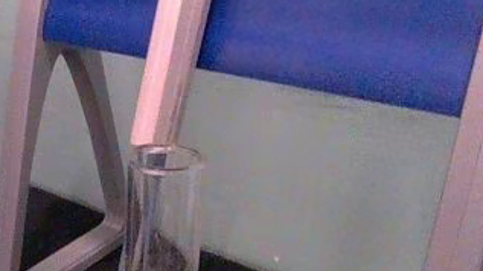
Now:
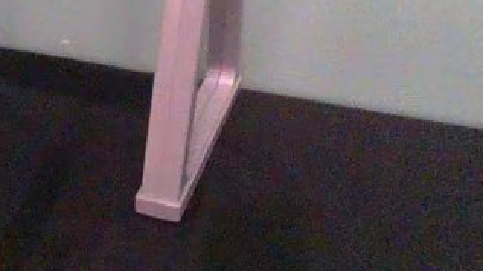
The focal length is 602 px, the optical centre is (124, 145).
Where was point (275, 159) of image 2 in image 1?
out of view
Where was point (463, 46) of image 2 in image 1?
out of view
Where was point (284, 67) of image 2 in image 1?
out of view
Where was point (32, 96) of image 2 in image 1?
out of view
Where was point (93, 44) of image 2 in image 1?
[305, 268]
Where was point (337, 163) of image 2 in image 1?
out of view
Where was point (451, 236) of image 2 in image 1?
out of view
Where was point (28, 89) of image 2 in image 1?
out of view
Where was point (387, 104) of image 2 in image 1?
out of view
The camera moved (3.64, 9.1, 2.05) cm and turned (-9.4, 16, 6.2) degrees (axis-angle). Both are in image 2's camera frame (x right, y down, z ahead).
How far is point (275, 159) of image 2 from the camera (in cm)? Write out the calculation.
Same point in image 1: out of view, so can't triangulate
Estimated depth ≈ 37.7 cm
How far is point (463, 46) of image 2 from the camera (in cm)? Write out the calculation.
Same point in image 1: out of view, so can't triangulate
Estimated depth ≈ 39.8 cm
